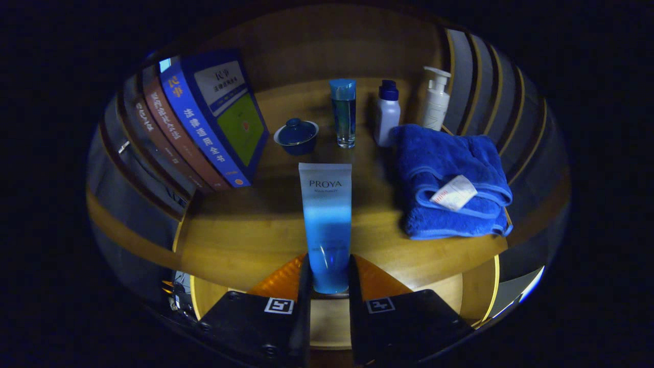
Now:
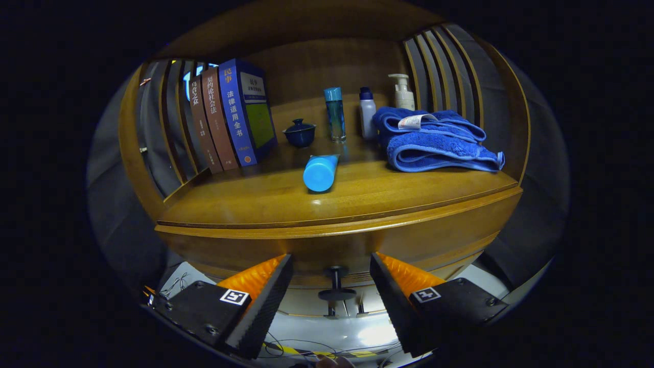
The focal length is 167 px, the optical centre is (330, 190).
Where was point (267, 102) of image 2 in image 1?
[250, 90]
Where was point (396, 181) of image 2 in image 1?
[405, 255]
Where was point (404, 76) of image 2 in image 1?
[445, 75]
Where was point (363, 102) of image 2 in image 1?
[384, 103]
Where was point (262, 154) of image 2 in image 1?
[253, 169]
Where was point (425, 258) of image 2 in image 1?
hidden
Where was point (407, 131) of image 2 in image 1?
[438, 208]
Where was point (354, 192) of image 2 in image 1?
hidden
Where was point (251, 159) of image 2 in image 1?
[243, 181]
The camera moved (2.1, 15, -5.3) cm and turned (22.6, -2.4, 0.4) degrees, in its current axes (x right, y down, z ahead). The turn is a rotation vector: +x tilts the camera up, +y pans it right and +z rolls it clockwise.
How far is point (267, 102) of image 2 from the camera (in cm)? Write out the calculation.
Same point in image 1: (250, 90)
Lens distortion: too large to triangulate
Depth ≈ 35.5 cm
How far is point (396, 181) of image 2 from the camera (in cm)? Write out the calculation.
Same point in image 1: (405, 255)
Lens distortion: too large to triangulate
Depth ≈ 16.6 cm
